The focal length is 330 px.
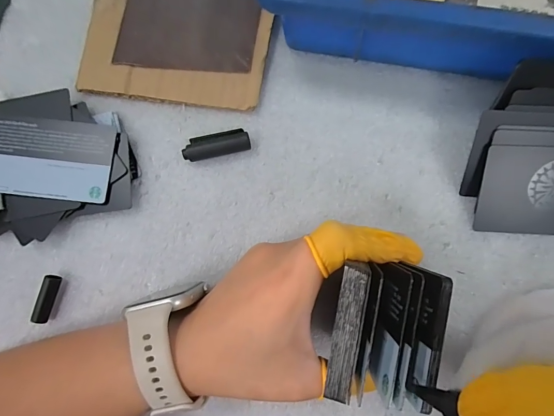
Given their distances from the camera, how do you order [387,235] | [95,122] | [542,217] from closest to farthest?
[387,235], [542,217], [95,122]

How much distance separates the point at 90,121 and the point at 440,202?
0.24 m

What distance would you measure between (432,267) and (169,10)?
24.6 centimetres

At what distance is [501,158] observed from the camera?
20.0 centimetres

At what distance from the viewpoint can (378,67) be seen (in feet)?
0.77

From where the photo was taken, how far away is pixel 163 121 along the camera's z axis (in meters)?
0.23

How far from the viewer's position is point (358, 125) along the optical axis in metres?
0.23

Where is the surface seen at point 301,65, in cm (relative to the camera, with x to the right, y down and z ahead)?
(1.7, -10.0, 23.7)

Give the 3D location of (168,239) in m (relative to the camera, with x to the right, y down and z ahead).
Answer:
(-0.073, 0.021, 0.223)

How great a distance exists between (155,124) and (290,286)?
0.522 feet

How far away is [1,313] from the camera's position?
0.727 feet

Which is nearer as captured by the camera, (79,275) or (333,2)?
(333,2)

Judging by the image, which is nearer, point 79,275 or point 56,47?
point 79,275

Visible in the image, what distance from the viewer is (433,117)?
8.88 inches

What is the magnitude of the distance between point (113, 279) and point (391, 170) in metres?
0.20

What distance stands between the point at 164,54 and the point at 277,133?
9.4 cm

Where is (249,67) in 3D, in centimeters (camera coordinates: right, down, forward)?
(-1.8, -9.6, 23.1)

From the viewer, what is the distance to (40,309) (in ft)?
0.70

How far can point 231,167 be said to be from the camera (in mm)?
229

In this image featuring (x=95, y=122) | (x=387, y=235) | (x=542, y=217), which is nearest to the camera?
(x=387, y=235)

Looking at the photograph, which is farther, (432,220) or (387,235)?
(432,220)

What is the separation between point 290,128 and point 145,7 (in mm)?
132

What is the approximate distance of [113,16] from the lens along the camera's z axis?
0.788 ft
